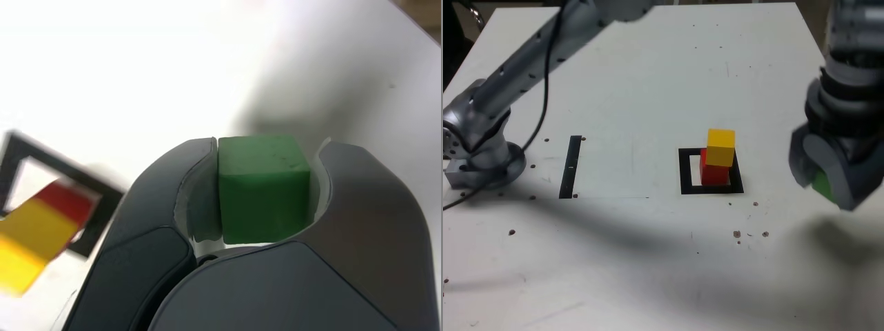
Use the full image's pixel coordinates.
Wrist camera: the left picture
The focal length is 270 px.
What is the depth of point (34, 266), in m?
0.17
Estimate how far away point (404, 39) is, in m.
0.18
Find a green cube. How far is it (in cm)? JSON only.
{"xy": [262, 187], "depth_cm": 10.7}
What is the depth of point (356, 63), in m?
0.19
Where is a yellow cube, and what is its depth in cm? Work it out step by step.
Pixel: (28, 238)
Opposite edges: (12, 211), (59, 254)
Span in the image = √((59 - 12)² + (254 - 211)²) = 64 px
Physical span ≈ 4.3 cm
Distance = focal length × physical span / span in the image = 270 × 4.3 / 64 = 18.1 cm
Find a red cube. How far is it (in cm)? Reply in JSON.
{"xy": [67, 202], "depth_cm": 22.8}
